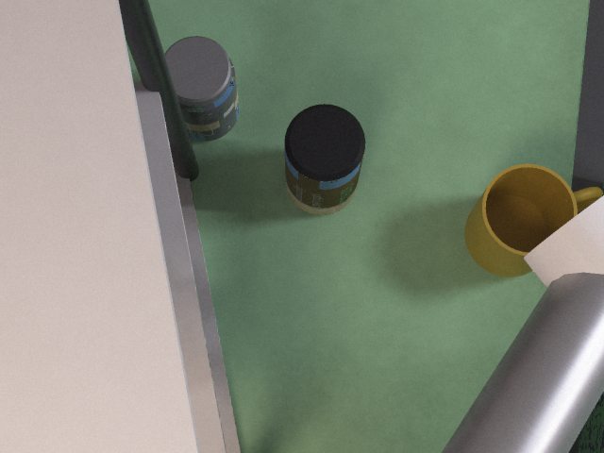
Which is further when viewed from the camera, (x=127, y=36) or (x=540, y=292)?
(x=540, y=292)

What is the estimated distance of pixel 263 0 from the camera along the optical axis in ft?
3.37

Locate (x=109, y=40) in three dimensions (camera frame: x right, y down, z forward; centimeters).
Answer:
(-9.5, -9.2, 52.8)

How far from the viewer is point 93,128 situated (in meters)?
0.52

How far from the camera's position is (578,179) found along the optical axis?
178.8 cm

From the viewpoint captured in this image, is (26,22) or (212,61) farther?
(212,61)

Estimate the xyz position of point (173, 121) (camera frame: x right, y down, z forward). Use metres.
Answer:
(-0.099, -0.081, 0.822)

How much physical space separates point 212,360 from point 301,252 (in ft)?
0.41

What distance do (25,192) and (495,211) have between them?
0.56m

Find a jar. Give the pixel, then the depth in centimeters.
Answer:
[204,87], 89.4 centimeters

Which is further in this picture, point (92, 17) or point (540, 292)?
point (540, 292)

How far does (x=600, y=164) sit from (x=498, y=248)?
3.197ft

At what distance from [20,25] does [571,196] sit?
0.52 m

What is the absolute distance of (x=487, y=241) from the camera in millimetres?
899

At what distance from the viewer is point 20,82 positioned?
0.52 meters

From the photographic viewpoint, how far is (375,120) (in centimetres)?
100.0

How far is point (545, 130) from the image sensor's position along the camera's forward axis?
1.00m

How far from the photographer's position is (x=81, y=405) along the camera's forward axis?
0.49 metres
